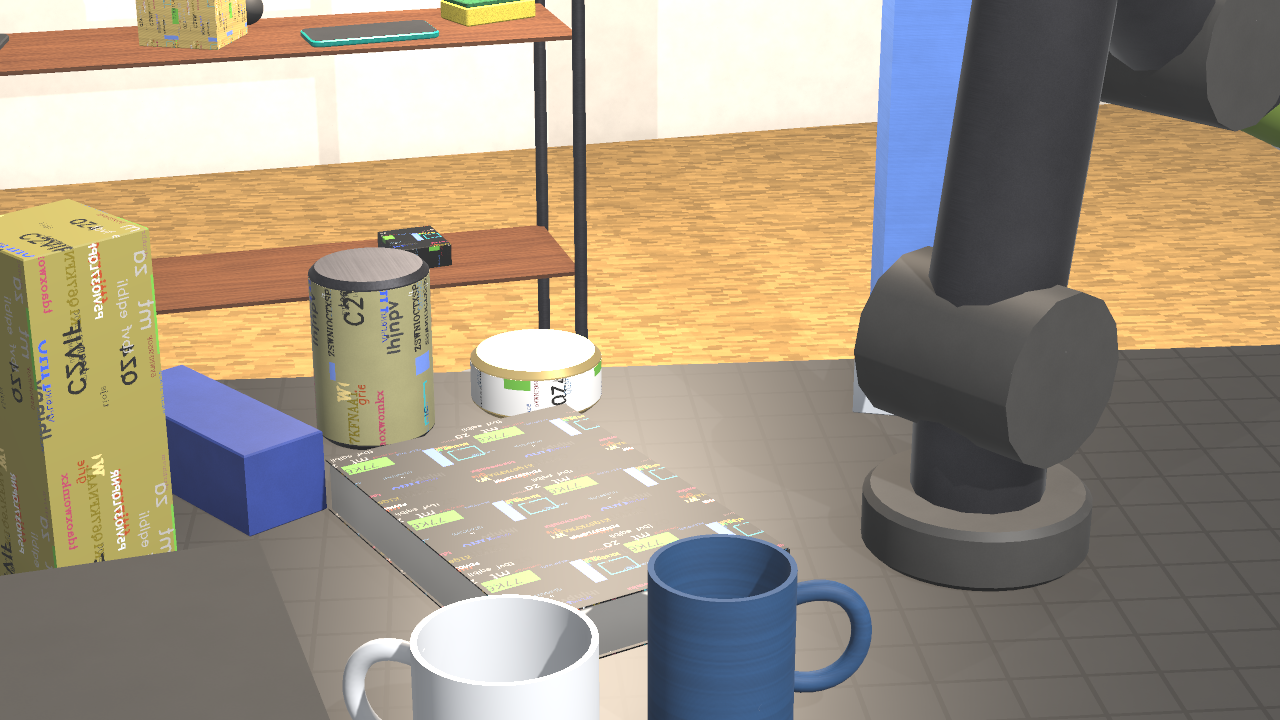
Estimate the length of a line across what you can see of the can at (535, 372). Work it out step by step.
True size ≈ 8.3 cm
Edge pixels: (471, 375), (601, 369)
Size in the image = √((601 - 471)² + (375 - 369)²) = 130 px
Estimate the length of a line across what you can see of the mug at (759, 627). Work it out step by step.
True size ≈ 10.6 cm
Edge pixels: (648, 627), (871, 627)
Size in the image = 871 - 648 = 223 px
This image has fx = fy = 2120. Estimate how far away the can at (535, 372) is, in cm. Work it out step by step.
Depth = focal length × true size / size in the image = 2120 × 8.3 / 130 = 135.4 cm
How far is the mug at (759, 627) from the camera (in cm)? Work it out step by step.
Depth = focal length × true size / size in the image = 2120 × 10.6 / 223 = 100.8 cm
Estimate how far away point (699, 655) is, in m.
0.960
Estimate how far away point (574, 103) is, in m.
2.634
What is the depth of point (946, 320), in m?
1.114
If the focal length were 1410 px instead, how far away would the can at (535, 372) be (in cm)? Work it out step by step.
Depth = focal length × true size / size in the image = 1410 × 8.3 / 130 = 90.0 cm
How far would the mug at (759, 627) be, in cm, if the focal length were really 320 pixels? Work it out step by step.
Depth = focal length × true size / size in the image = 320 × 10.6 / 223 = 15.2 cm
